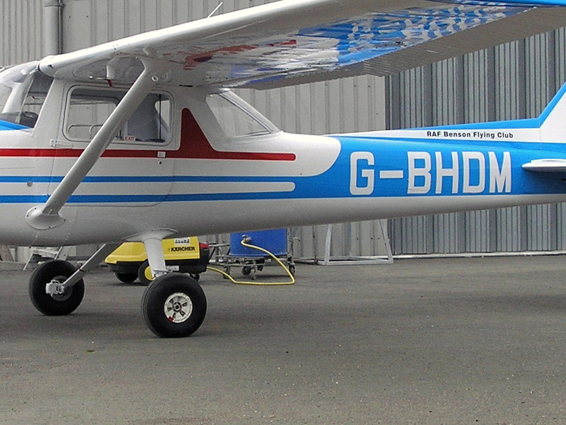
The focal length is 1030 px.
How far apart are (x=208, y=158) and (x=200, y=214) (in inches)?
20.0

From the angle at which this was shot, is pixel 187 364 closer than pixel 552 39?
Yes

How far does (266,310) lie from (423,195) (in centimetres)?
189

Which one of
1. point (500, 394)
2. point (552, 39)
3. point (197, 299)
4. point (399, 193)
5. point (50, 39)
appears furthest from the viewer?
point (552, 39)

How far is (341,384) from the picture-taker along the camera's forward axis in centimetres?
622

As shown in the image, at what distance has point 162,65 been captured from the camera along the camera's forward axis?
7764mm

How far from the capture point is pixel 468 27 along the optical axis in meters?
7.03

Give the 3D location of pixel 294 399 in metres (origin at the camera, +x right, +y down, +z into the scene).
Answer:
(0.06, 1.04, 5.75)

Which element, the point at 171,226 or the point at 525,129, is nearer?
the point at 171,226

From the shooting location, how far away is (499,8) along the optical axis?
21.0 feet

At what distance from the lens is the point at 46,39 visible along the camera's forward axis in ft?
48.2

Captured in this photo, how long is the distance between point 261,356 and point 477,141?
13.8ft

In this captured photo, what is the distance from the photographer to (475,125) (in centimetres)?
1053

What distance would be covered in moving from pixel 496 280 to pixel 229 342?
6.34 meters

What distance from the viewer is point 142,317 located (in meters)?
9.60

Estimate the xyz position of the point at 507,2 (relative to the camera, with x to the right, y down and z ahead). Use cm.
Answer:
(131, -123, 602)

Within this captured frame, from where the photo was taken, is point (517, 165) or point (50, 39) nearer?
point (517, 165)

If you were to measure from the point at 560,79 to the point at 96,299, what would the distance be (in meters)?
10.9

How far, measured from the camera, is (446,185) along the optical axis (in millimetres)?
10089

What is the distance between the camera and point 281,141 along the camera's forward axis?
30.8ft

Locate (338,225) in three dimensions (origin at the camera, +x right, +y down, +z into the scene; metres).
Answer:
(0.89, 0.21, 16.51)

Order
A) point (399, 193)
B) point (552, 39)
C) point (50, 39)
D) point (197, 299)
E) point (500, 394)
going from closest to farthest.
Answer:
1. point (500, 394)
2. point (197, 299)
3. point (399, 193)
4. point (50, 39)
5. point (552, 39)

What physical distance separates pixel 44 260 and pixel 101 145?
286 inches
